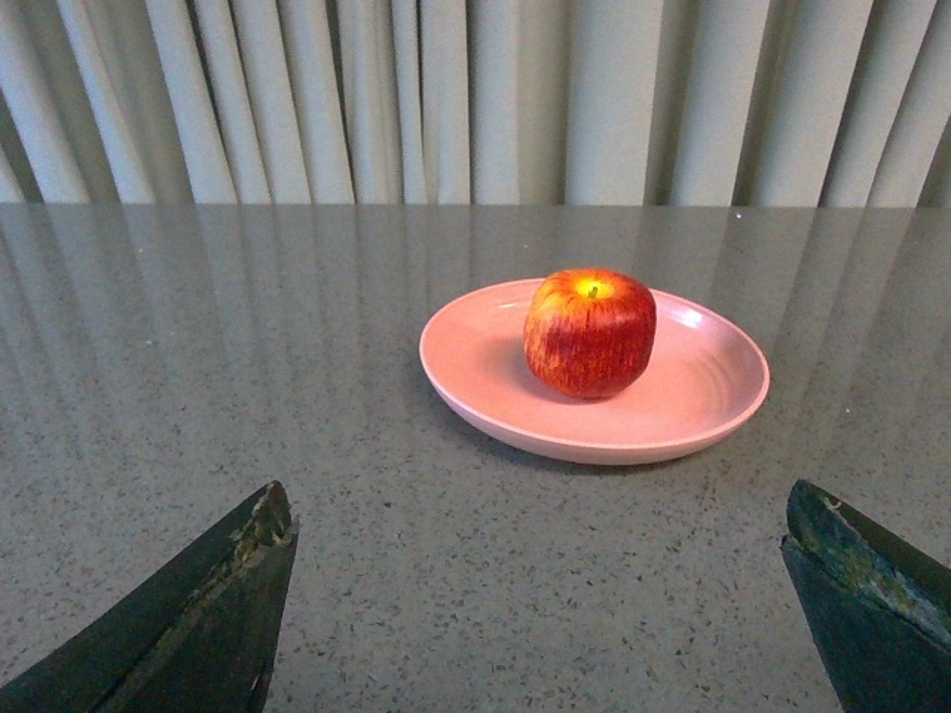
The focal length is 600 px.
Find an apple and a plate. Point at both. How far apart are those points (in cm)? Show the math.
Apple: pixel (592, 315), depth ≈ 29.4 cm
Plate: pixel (702, 386), depth ≈ 34.1 cm
Difference in the image plane ≈ 8.2 cm
Depth difference = 34.1 − 29.4 = 4.7 cm
Straight-line distance = √(difference in the image plane² + depth difference²) = √(8.2² + 4.7²) = 9.5 cm
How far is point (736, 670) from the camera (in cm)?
19.6
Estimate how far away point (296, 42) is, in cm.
61.9
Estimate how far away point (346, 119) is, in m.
0.674
